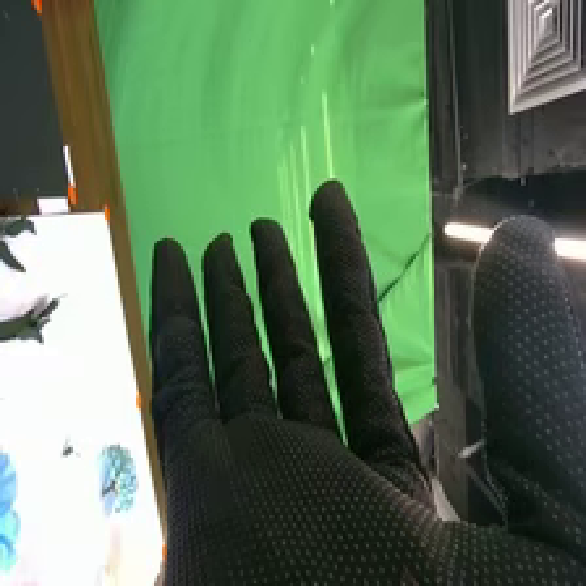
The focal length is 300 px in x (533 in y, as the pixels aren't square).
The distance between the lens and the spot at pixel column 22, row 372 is 0.234 m.
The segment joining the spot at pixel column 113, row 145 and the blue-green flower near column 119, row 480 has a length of 0.261 m.
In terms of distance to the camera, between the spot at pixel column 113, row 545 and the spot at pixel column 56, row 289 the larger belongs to the spot at pixel column 113, row 545.
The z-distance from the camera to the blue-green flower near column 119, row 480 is 0.346 m.
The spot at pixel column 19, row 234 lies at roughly 0.245 m from the camera.
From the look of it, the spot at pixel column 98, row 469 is 0.312 m from the camera.
